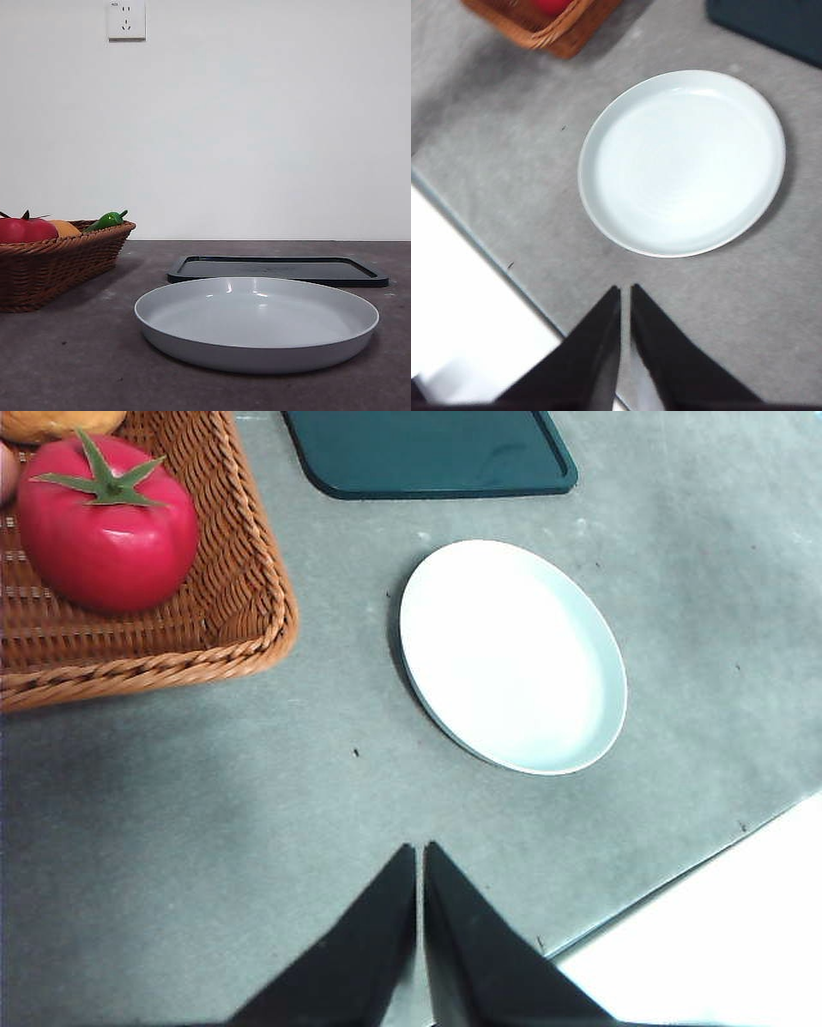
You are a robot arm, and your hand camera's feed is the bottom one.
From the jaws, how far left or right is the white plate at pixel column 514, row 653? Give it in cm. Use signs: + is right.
6.9
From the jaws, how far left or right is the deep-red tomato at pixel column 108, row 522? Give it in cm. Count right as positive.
-13.7
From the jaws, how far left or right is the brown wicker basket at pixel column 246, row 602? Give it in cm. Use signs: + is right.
-9.4
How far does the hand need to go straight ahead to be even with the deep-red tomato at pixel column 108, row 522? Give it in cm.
16.5
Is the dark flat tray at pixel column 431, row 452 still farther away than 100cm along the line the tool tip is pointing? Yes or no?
no
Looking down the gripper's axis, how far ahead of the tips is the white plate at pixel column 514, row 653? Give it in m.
0.318
